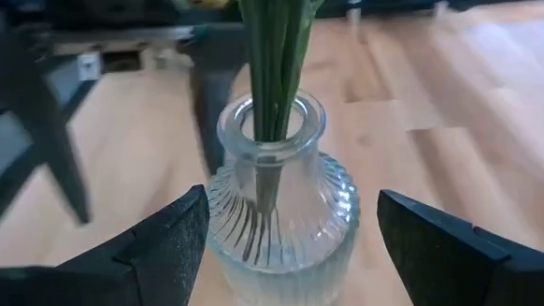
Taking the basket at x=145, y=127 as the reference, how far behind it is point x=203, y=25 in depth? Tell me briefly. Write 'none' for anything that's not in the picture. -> none
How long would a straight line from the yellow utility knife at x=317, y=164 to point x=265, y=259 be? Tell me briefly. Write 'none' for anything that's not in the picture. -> none
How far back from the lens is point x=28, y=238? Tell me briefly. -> From the lens, point x=28, y=238 is about 183 mm away.
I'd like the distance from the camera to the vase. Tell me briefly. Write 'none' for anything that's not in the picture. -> The distance from the camera to the vase is 108 mm.
